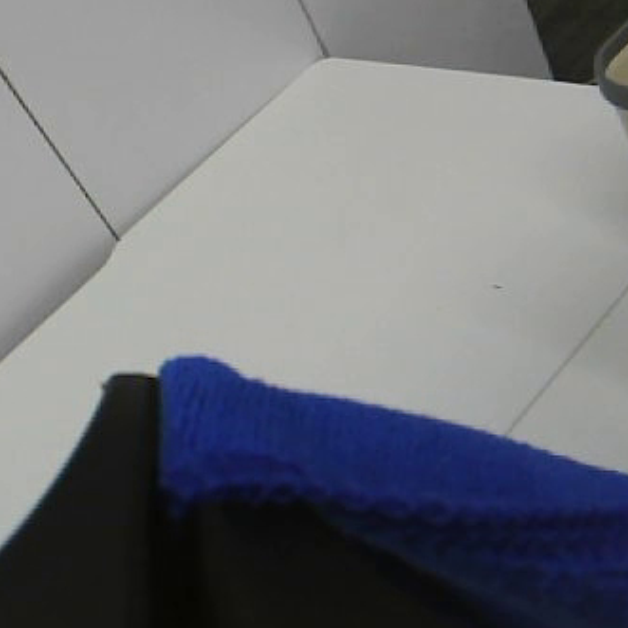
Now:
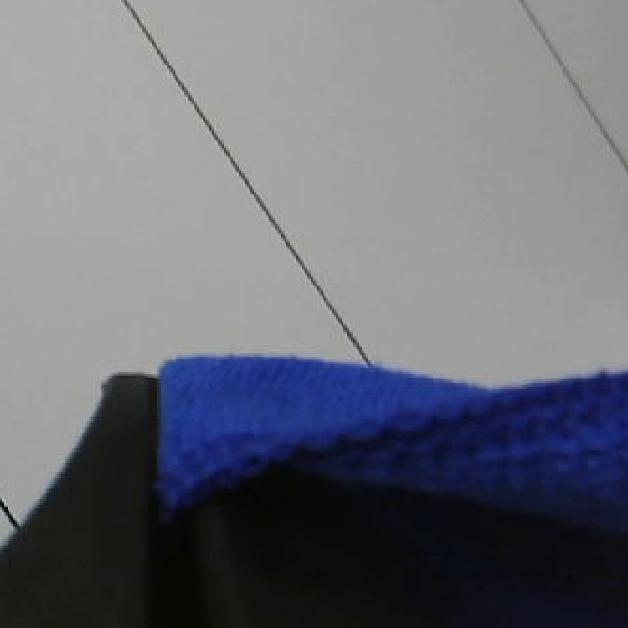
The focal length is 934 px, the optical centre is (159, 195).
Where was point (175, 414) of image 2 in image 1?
on the gripper
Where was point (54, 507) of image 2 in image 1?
on the gripper
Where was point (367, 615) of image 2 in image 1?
on the gripper
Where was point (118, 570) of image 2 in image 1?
on the gripper
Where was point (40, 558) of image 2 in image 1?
on the gripper
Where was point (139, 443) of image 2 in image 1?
on the gripper
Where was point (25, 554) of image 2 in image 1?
on the gripper
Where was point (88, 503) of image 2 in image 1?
on the gripper
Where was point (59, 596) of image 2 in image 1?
on the gripper
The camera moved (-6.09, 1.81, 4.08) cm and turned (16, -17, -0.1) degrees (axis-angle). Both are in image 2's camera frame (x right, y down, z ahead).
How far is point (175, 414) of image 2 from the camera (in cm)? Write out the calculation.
In image 1: it moves with the camera, so can't triangulate
Depth: about 10.1 cm
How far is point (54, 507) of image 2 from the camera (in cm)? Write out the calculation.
In image 1: it moves with the camera, so can't triangulate
Depth: about 8.4 cm
